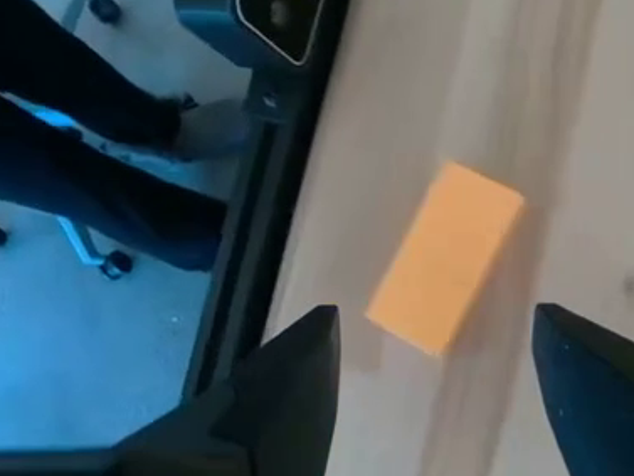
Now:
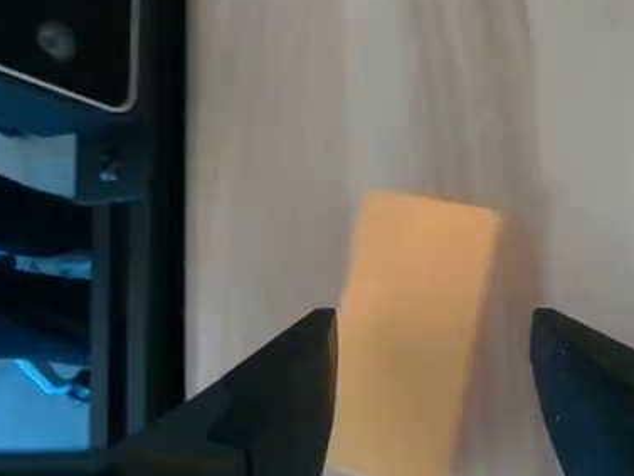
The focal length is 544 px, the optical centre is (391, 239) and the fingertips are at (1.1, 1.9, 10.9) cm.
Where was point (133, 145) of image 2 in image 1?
[289, 84]
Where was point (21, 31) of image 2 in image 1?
[264, 4]
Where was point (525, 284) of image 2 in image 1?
[528, 247]
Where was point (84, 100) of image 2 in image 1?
[283, 54]
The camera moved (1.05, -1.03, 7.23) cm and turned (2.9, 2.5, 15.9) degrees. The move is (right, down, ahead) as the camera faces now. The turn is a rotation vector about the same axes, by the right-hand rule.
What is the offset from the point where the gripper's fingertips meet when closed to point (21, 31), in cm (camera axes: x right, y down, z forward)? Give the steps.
Match in image 1: (264, 4)
Lens distortion: small
With the camera's turn undone = (264, 4) rotated by (-2.9, -2.5, -15.9) degrees = (186, 79)
Parallax in x = 186 - 21 = 165 px
Pixels from centre = 186 - 391 = -205 px
Depth = (focal length × move right - pixels from centre × move ahead) / parallax = (544 × 1.05 - (-205) × 7.23) / 165 = (571.2 - (-1482.15)) / 165 = 2053.35 / 165 = 12.4 cm
Right of the camera ≈ -8.6 cm
Down from the camera ≈ -4.8 cm
From the fingertips = (right, down, depth) - fingertips = (-8.6, -4.8, 12.4) - (1.1, 1.9, 10.9) = (-9.7, -6.7, 1.5) cm
Would the fingertips close on that exact spot? no
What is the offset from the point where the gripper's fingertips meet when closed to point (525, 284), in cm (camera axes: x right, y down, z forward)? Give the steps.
Match in image 1: (528, 247)
Lens distortion: small
With the camera's turn undone = (528, 247) rotated by (-2.9, -2.5, -15.9) degrees = (504, 240)
Parallax in y = 240 - 284 = -44 px
Pixels from centre = 240 - 239 = 1 px
Depth = (focal length × move down - pixels from centre × move ahead) / parallax = (544 × (-1.03) - 1 × 7.23) / (-44) = (-560.32 - 7.23) / (-44) = -567.55 / (-44) = 12.9 cm
Right of the camera = (x - centre x) × depth / focal length = (525 - 391) × 12.9 / 544 = 3.2 cm
Down from the camera = (y - centre y) × depth / focal length = (284 - 239) × 12.9 / 544 = 1.1 cm
From the fingertips = (right, down, depth) - fingertips = (3.2, 1.1, 12.9) - (1.1, 1.9, 10.9) = (2.1, -0.8, 2.0) cm
Would the fingertips close on that exact spot? no
